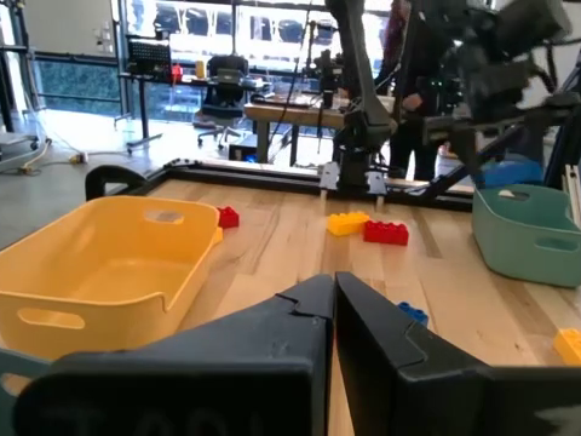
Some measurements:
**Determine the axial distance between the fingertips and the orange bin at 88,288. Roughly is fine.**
26 centimeters

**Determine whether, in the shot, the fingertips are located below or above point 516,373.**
above

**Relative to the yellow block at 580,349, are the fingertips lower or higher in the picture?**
higher

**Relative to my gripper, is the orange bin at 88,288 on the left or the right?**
left

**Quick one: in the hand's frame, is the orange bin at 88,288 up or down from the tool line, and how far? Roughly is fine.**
15 centimeters down

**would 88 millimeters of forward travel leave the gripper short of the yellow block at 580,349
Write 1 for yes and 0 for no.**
1

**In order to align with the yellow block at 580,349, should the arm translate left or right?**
right

